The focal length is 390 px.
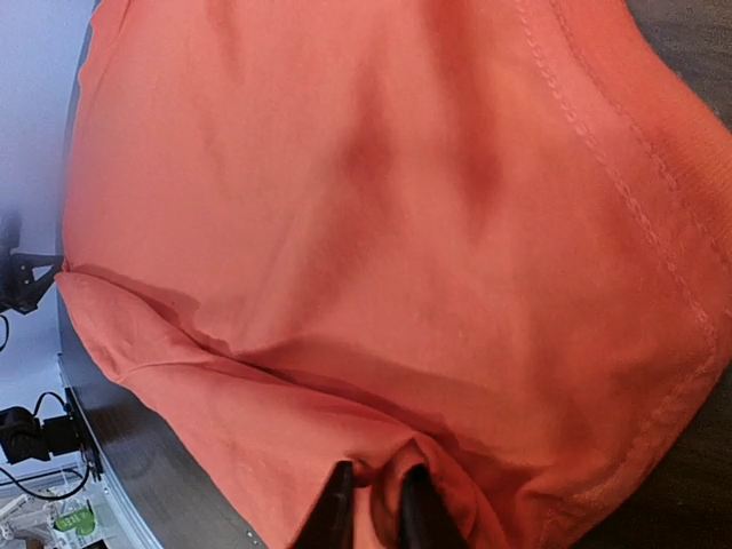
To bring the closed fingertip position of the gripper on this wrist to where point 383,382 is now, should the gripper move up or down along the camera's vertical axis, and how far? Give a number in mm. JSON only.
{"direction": "up", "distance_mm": 22}

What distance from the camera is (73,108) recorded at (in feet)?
1.484

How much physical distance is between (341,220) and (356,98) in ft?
0.123

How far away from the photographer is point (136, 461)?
28.9 cm

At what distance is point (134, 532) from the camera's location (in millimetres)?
365

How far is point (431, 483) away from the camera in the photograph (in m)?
0.082

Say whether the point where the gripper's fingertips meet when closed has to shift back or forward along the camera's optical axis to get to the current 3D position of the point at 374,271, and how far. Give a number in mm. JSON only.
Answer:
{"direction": "forward", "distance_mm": 19}

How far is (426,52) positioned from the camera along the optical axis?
0.093m

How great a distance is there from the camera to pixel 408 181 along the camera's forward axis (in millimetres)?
102

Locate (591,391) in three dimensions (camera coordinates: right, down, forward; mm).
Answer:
(50, 27, 75)

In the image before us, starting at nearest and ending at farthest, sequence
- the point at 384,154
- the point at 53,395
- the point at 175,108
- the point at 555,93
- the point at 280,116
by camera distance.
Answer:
the point at 555,93
the point at 384,154
the point at 280,116
the point at 175,108
the point at 53,395

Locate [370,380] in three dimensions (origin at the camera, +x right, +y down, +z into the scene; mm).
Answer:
(-1, 32, 114)

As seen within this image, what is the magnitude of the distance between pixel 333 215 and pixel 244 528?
18.0 cm

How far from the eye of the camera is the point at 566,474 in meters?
0.077

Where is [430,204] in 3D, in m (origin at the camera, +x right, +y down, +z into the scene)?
(0.015, -0.018, 0.098)

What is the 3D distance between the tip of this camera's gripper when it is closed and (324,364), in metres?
0.044

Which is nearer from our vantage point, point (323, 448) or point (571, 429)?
point (571, 429)

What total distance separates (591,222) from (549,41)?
0.045 m

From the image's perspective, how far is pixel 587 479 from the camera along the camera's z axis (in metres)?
0.074

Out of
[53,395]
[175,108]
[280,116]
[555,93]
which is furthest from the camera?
[53,395]

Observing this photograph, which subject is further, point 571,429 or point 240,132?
point 240,132

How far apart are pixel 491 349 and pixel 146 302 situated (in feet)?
0.687

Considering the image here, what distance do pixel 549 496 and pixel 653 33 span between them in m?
0.115

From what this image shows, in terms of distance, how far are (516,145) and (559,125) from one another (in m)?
0.012

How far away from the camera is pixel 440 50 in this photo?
0.297ft

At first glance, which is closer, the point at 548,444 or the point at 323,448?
the point at 548,444

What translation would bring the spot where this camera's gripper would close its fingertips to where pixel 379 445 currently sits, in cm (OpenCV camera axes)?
(0.0, -0.9, 0.2)
